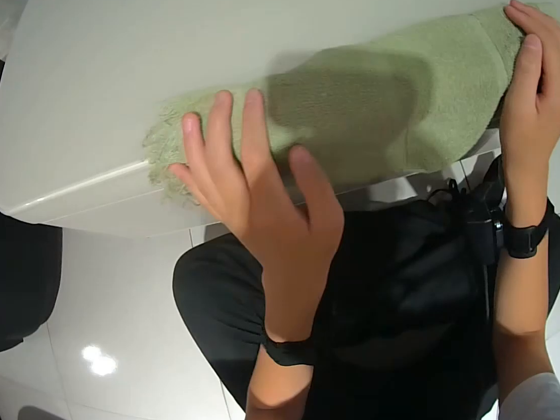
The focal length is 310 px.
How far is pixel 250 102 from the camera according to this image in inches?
7.63

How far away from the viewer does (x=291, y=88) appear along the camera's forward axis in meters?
0.187

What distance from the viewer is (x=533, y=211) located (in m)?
0.224

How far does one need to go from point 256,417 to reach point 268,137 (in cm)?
34.0

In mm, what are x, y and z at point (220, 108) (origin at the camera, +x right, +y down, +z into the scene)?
(-39, -67, 197)

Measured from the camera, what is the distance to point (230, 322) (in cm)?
37.9

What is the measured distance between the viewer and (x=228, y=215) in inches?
8.67

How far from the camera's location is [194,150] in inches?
7.88

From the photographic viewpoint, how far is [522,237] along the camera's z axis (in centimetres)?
24.2

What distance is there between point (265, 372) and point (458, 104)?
13.16 inches

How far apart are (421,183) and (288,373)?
44.2 centimetres

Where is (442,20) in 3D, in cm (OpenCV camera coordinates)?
(12.5, -13.2, 17.4)

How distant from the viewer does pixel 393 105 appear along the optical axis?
0.190 meters

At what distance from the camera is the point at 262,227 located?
0.704 ft

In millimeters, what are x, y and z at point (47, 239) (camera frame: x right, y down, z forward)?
(-635, 102, 684)
